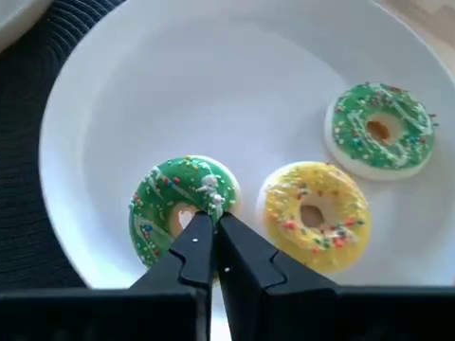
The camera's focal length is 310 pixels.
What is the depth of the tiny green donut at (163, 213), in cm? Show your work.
Actual size ~ 4.5 cm
Edge pixels: (130, 233), (224, 166)
Apparent size = sqrt((224 - 130)**2 + (233 - 166)**2) = 115 px
Depth = focal length * actual size / apparent size = 310 * 4.5 / 115 = 12.1 cm
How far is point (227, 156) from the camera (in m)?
0.158
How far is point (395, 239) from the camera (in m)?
0.134
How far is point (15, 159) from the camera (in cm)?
16.4
